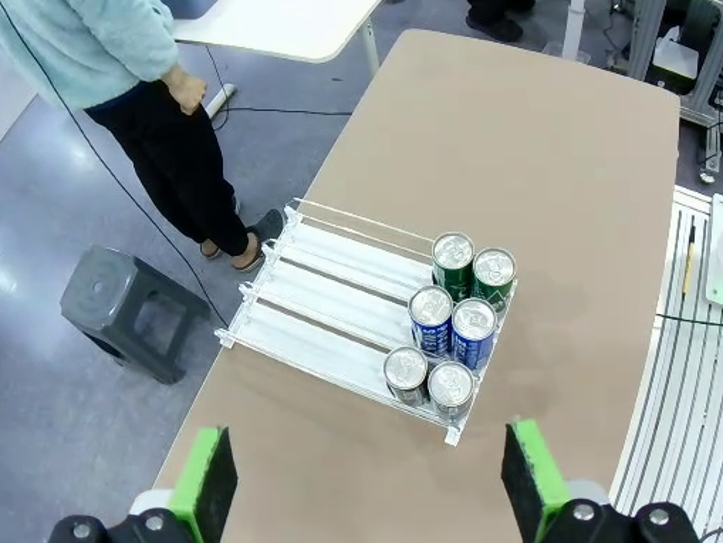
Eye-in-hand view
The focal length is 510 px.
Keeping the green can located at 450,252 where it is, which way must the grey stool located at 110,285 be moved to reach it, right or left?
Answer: right
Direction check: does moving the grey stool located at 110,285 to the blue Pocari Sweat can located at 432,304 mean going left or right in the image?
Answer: right
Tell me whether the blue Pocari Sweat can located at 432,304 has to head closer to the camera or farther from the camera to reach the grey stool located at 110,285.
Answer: farther
